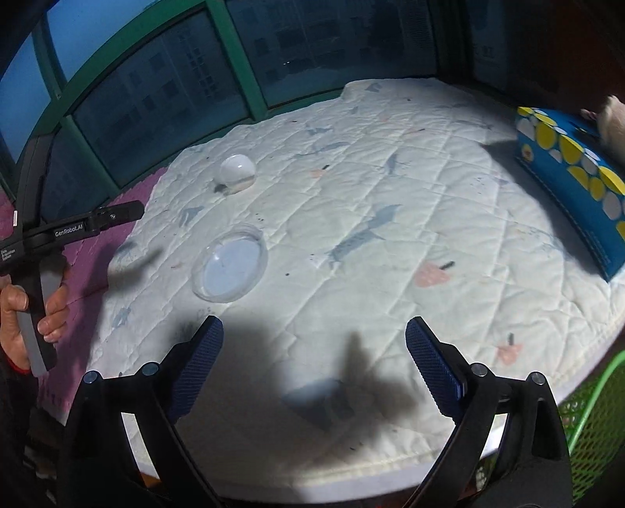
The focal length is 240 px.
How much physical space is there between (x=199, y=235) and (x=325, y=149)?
23.6cm

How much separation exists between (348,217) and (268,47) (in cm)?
56.7

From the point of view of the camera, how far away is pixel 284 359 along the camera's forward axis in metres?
0.17

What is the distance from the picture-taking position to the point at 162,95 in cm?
48.4

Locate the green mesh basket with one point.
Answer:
(598, 430)

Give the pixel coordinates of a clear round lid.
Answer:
(231, 267)

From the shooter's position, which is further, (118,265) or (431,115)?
(431,115)

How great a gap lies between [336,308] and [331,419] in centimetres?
8.7

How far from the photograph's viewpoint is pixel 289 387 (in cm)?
15.6

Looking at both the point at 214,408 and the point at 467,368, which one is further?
the point at 214,408

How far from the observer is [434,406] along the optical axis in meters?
0.12

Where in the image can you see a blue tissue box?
(570, 172)

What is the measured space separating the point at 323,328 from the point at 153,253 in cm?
29.7

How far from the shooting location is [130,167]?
2.033 feet

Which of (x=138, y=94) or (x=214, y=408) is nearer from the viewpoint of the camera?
(x=214, y=408)

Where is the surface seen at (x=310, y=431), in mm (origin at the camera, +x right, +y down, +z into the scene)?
(-3, 122, 130)

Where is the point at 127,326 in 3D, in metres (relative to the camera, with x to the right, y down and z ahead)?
(-0.248, 0.098, 0.237)

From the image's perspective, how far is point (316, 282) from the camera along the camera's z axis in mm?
211

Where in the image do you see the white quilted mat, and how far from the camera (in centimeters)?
[391,218], 23.4 centimeters

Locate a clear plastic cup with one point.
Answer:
(236, 172)

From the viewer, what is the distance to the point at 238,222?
0.30 m

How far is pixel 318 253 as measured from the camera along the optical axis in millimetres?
231
